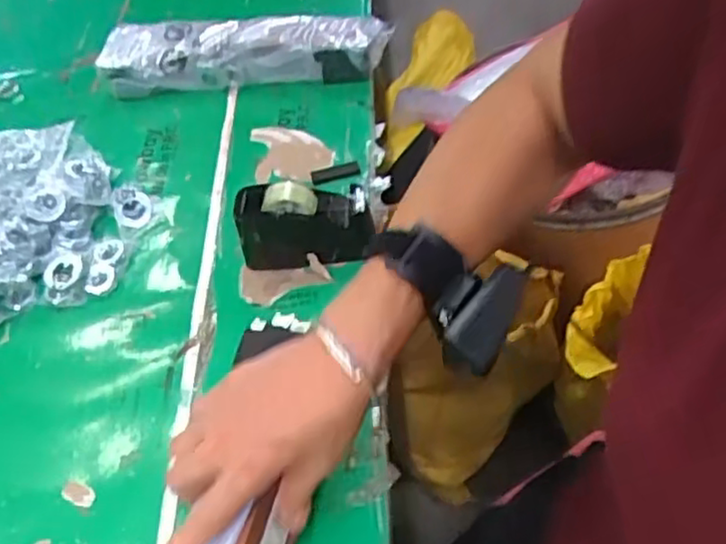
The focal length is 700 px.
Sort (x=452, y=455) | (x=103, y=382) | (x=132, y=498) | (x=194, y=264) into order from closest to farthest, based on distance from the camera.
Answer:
(x=132, y=498) → (x=103, y=382) → (x=194, y=264) → (x=452, y=455)

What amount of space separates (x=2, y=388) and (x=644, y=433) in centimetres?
52.0

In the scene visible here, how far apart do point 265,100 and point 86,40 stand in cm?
33.1

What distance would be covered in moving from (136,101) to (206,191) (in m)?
0.175

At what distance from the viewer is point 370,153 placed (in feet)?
2.255

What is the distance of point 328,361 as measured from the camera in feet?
1.319

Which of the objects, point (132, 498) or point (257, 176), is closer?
point (132, 498)

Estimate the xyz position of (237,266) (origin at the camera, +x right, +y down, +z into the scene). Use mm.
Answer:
(-112, -5, 626)

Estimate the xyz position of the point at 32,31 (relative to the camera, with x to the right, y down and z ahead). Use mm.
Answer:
(-433, -314, 923)

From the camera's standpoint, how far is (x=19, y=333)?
61.4 centimetres

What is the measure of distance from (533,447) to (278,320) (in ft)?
2.280

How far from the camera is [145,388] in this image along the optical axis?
56.2cm

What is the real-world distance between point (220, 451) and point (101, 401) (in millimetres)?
203

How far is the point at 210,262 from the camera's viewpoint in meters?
0.641

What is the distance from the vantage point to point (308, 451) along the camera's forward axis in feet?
1.300

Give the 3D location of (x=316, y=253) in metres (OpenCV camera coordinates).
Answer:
(-0.040, -0.016, 0.598)

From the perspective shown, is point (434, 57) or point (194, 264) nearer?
point (194, 264)

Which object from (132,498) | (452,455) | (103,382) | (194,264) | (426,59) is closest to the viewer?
(132,498)

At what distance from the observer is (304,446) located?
394 mm

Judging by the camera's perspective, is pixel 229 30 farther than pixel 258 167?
Yes

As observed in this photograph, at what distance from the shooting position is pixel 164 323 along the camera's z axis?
1.958ft

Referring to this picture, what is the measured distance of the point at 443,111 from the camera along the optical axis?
0.868m

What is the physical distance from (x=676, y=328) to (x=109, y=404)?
454mm
